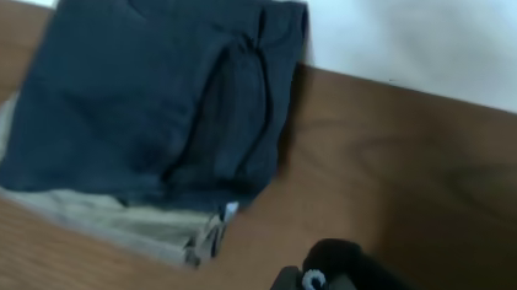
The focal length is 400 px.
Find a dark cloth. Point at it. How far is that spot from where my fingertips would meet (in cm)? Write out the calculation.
Where the fingertips would meet: pixel (310, 286), depth ≈ 9.5 cm
Dark cloth: pixel (154, 103), depth ≈ 39.5 cm
Forward = object depth − fingertip depth = 39.5 − 9.5 = 30.0 cm
Right of the fingertips ≈ -15.8 cm
Down from the fingertips ≈ -7.5 cm
Total distance = √(forward² + right² + down²) = √(30.0² + (-15.8)² + (-7.5)²) = 34.7 cm
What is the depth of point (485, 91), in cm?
43.2
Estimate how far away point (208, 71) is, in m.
0.381
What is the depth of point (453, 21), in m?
0.358
